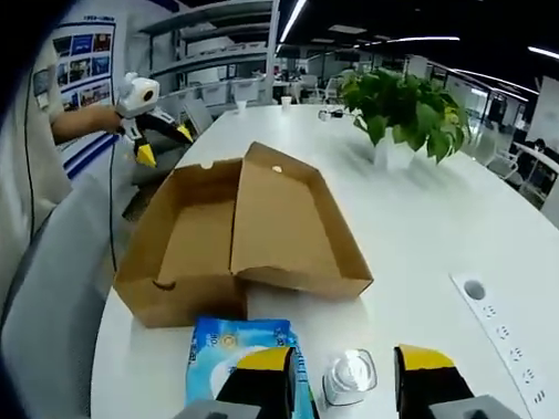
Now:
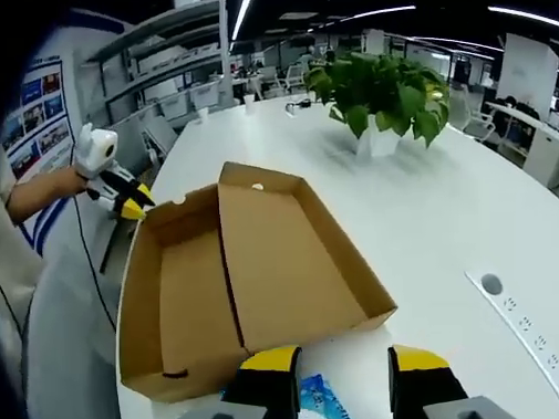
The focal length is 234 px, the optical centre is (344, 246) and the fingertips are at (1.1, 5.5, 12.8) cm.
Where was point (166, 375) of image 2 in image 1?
[155, 284]
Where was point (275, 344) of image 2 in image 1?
[255, 271]
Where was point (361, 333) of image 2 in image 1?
[339, 299]
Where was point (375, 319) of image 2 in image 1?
[349, 283]
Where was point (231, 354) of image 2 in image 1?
[217, 275]
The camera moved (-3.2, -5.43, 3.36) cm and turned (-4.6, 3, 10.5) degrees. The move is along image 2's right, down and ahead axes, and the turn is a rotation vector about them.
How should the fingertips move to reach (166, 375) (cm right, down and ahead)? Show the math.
Same point in image 1: (155, 284)
Lens distortion: too large to triangulate
Depth by eye ≈ 13.7 cm
Right of the camera ≈ -15.7 cm
Down from the camera ≈ 11.5 cm
Offset = (right, down, depth) - fingertips = (-15.7, 11.5, 13.7) - (1.1, 5.5, 12.8) = (-16.8, 6.0, 0.9) cm
If I closed now, would that point be between the fingertips? no
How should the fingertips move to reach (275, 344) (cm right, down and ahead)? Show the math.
Same point in image 1: (255, 271)
Lens distortion: too large to triangulate
Depth by eye ≈ 18.1 cm
Right of the camera ≈ -5.9 cm
Down from the camera ≈ 8.4 cm
Offset = (right, down, depth) - fingertips = (-5.9, 8.4, 18.1) - (1.1, 5.5, 12.8) = (-7.0, 2.9, 5.3) cm
If I closed now, would that point be between the fingertips? no
